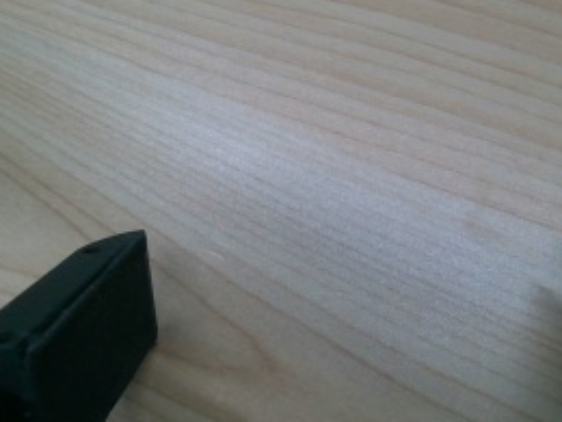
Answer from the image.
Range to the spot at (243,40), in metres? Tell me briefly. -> Looks like 0.138 metres.
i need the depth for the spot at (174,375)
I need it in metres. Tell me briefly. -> Depth: 0.095 metres.
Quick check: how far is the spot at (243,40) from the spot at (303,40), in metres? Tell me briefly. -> About 0.018 metres.
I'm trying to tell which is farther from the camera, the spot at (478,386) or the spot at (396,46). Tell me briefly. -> Looks like the spot at (396,46).
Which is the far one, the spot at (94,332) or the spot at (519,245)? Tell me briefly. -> Farther: the spot at (519,245)
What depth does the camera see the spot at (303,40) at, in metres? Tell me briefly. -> Roughly 0.136 metres.
